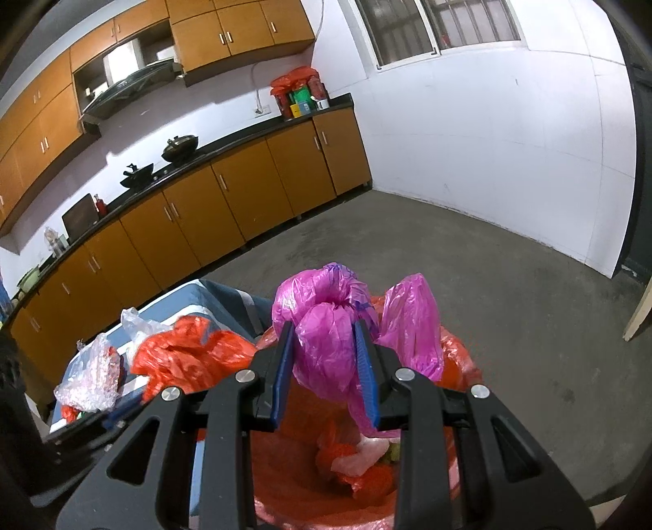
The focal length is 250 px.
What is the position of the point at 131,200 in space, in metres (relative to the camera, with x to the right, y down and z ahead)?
(-1.293, -0.427, 1.256)

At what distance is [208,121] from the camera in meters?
1.729

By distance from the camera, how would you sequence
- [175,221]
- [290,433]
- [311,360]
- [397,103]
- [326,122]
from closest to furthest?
1. [311,360]
2. [290,433]
3. [397,103]
4. [175,221]
5. [326,122]

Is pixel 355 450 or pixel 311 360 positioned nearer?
pixel 311 360

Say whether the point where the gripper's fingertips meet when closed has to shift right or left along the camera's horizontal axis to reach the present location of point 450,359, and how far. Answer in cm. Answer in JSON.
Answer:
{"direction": "right", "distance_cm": 12.4}

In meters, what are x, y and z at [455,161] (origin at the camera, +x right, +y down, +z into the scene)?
(0.735, -0.589, 1.209)

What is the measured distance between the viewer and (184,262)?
1601 millimetres

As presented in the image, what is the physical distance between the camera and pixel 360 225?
63.71 inches

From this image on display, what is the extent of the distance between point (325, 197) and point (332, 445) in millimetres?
1787

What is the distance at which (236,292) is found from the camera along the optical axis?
0.651 m

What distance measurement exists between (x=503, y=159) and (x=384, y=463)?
1291 millimetres

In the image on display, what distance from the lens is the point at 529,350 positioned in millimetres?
577

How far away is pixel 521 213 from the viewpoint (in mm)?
972

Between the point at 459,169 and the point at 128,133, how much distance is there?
250.6cm

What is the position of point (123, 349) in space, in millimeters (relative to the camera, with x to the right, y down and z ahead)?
(-432, 180, 382)

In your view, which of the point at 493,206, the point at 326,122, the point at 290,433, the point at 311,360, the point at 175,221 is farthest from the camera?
the point at 326,122

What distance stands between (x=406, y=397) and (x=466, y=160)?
56.51 inches

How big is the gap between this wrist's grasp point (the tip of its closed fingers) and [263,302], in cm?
61.4

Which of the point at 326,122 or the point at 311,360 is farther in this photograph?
the point at 326,122

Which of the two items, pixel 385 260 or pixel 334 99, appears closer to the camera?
pixel 385 260

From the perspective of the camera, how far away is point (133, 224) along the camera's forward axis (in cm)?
132.0

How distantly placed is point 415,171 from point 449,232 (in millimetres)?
543

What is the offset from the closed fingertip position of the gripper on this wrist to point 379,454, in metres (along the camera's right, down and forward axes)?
(0.084, 0.266, 0.182)

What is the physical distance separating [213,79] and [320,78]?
959 mm

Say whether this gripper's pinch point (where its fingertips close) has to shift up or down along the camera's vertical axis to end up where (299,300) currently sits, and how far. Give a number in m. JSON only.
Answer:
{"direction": "up", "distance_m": 0.019}

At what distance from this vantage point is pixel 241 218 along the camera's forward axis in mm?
1687

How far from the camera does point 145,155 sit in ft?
5.150
